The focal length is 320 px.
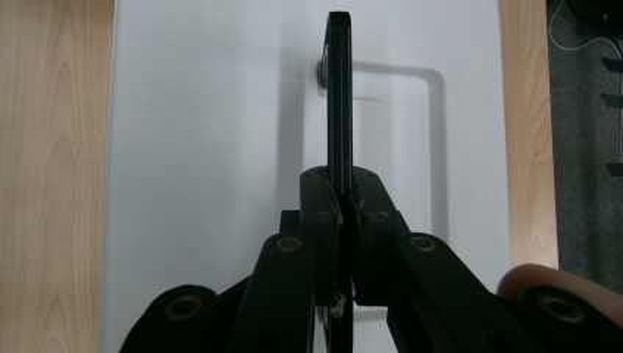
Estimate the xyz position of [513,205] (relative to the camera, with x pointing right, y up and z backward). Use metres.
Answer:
(0.211, -0.029, -0.328)

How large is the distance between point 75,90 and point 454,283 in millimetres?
308

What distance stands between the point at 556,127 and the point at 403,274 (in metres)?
1.34

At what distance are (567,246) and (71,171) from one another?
1.38 metres

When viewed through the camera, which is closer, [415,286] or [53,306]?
[415,286]

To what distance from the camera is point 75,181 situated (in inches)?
10.00

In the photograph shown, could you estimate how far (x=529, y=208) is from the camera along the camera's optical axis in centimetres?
33.2

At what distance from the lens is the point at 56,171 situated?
25.2cm

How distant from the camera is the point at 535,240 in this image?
0.33m

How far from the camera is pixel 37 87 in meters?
0.25

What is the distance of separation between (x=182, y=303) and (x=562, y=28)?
150.8 cm

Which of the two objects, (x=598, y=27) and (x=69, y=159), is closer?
(x=69, y=159)

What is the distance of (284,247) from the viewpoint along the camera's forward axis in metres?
0.07

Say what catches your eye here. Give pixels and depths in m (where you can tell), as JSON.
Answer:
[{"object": "black handle", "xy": [338, 94], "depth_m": 0.097}, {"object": "white lid", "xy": [204, 133]}]

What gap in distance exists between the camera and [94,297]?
252 millimetres

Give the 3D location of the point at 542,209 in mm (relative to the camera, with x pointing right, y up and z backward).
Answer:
(246, -34, -335)

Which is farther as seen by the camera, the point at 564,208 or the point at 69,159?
the point at 564,208

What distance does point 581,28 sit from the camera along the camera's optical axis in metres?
1.14
